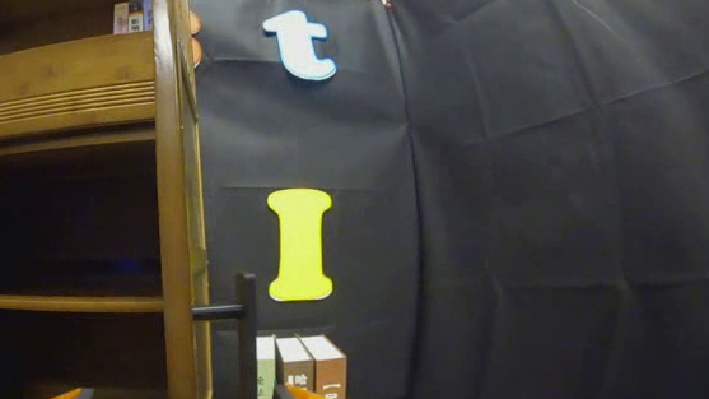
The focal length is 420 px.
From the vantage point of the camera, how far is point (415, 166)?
110.9 cm

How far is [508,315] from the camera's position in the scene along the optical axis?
812 mm

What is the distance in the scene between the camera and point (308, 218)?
38.89 inches

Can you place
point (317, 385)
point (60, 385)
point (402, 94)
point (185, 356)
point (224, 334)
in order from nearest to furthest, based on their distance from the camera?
point (185, 356) → point (317, 385) → point (60, 385) → point (224, 334) → point (402, 94)

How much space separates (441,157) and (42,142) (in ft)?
2.905

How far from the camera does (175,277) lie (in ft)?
0.477

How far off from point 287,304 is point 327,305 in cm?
10.3

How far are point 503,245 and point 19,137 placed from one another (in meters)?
0.903

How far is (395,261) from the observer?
1.049m

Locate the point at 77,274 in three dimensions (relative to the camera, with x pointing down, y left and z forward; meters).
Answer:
(0.163, 0.494, 0.600)

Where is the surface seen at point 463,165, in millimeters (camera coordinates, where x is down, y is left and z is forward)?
(-90, -273, 966)

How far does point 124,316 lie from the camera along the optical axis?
665 millimetres

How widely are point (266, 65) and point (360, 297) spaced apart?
0.721 metres

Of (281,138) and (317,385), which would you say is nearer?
(317,385)

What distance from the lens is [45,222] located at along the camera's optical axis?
0.601 metres

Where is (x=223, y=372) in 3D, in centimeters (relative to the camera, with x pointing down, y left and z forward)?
(47.5, 28.0, 86.0)

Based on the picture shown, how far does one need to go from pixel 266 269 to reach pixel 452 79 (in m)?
0.710

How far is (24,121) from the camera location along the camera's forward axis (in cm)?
36.1

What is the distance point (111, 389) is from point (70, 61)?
700 mm

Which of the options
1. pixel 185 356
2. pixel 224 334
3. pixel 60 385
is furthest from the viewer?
pixel 224 334

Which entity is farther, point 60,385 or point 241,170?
point 241,170

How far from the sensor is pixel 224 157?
3.061ft
